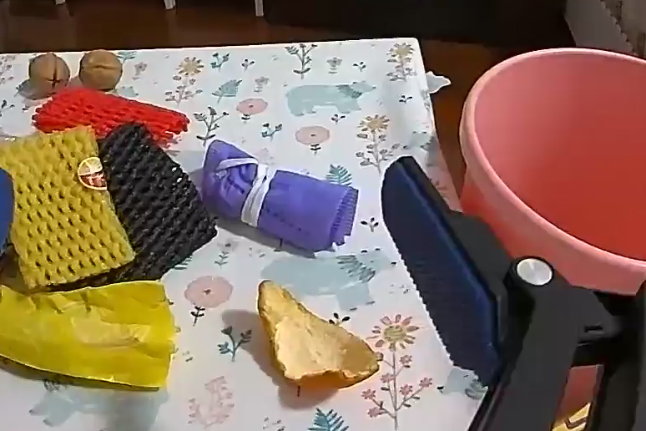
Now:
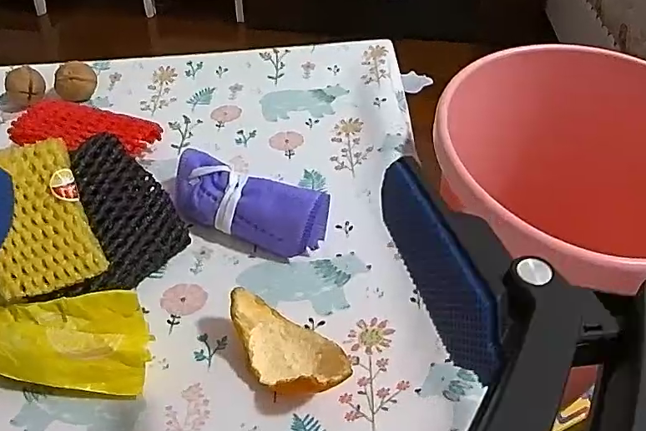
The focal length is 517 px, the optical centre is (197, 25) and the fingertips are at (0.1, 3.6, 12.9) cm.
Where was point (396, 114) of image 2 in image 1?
[422, 113]
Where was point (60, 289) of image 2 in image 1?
[85, 278]
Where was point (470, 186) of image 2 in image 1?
[496, 186]
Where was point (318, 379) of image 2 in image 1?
[345, 374]
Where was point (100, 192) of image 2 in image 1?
[127, 182]
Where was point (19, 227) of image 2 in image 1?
[45, 215]
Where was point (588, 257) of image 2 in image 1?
[608, 259]
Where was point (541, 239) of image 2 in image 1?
[565, 240]
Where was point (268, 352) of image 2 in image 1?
[293, 346]
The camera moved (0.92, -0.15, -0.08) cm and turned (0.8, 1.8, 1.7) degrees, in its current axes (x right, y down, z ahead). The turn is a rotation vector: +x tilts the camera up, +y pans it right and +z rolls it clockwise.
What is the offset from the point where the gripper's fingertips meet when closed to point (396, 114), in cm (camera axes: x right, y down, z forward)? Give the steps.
In image 1: (422, 113)
Lens distortion: too large to triangulate
Depth ≈ 33.8 cm
Right of the camera ≈ 13.9 cm
Down from the camera ≈ 6.3 cm
From the fingertips = (right, down, depth) - fingertips = (13.9, 6.3, 33.8) - (0.1, 3.6, 12.9) = (13.8, 2.7, 20.9) cm
Is that point where the fingertips would close? no
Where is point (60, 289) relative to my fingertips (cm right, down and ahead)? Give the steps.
In image 1: (85, 278)
Lens distortion: too large to triangulate
Depth ≈ 22.3 cm
Right of the camera ≈ -6.7 cm
Down from the camera ≈ 13.0 cm
From the fingertips = (right, down, depth) - fingertips = (-6.7, 13.0, 22.3) - (0.1, 3.6, 12.9) = (-6.8, 9.4, 9.4) cm
Is that point where the fingertips would close? no
